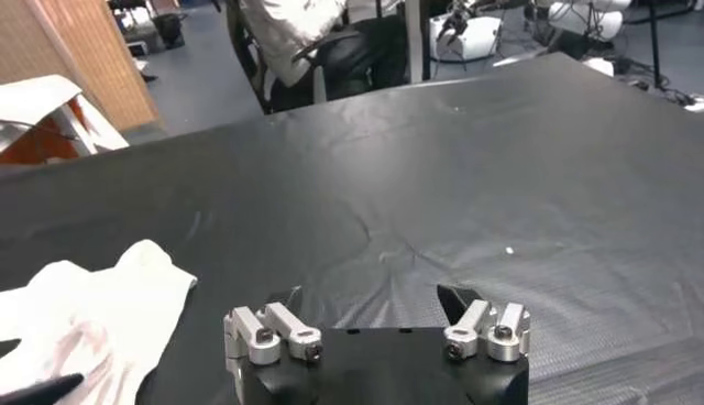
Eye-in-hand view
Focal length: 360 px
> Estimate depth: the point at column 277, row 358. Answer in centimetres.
Seen from the camera, the point at column 277, row 358 lies at a depth of 15.6 cm.
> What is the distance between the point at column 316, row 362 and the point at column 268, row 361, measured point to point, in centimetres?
The segment joining the point at column 316, row 362 and the point at column 268, row 361 has a length of 2.0 cm.
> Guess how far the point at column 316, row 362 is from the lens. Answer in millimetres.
The point at column 316, row 362 lies at roughly 155 mm from the camera.
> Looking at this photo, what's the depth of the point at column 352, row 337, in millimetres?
The camera sees the point at column 352, row 337 at a depth of 171 mm.
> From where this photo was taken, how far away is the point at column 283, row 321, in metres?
From the viewpoint of this photo, the point at column 283, row 321 is 0.170 m away.
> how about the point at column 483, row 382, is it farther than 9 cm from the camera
yes
